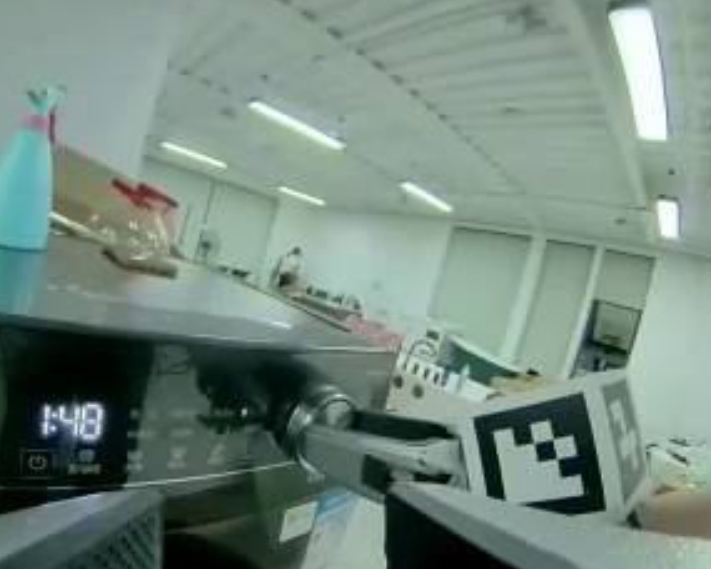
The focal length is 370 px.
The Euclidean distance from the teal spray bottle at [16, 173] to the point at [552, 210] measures 5787 mm.
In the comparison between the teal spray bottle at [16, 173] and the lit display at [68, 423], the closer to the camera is the lit display.
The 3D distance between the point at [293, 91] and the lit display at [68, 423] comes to 4397 mm.
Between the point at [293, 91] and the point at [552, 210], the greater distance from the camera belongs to the point at [552, 210].
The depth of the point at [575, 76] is 2407 mm.
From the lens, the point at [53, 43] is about 1044 mm away.
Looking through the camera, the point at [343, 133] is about 4803 mm away.
